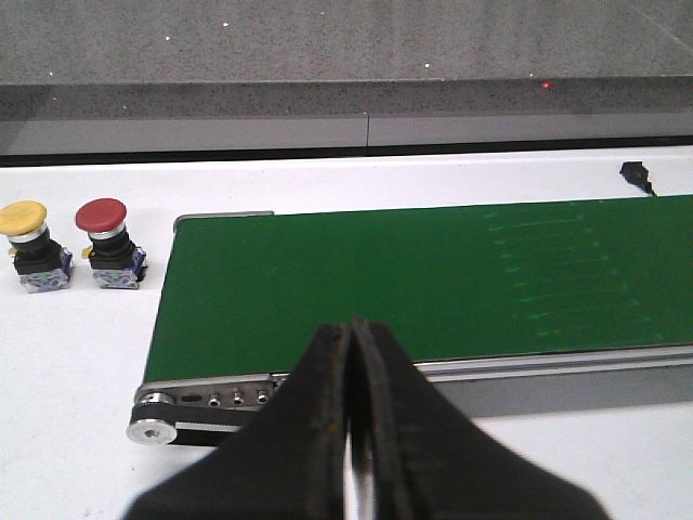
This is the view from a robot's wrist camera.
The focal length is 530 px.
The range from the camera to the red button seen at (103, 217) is 42.1 cm.
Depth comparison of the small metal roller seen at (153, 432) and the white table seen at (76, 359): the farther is the white table.
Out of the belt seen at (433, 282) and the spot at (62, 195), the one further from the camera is the spot at (62, 195).
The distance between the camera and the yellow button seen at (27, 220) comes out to 41.6 cm.
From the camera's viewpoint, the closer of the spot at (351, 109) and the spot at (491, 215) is the spot at (491, 215).
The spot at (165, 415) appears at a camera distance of 30.2 cm.
